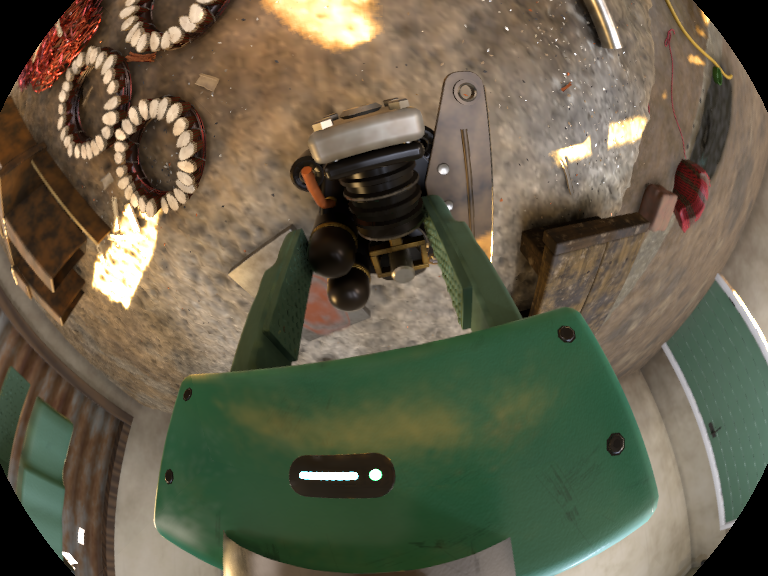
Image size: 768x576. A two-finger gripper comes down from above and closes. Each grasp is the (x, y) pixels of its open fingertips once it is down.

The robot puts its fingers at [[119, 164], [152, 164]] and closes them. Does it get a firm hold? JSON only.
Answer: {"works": true}

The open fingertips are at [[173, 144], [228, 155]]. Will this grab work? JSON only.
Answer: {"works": true}

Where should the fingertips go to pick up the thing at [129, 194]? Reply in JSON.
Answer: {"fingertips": [[146, 92], [156, 131]]}

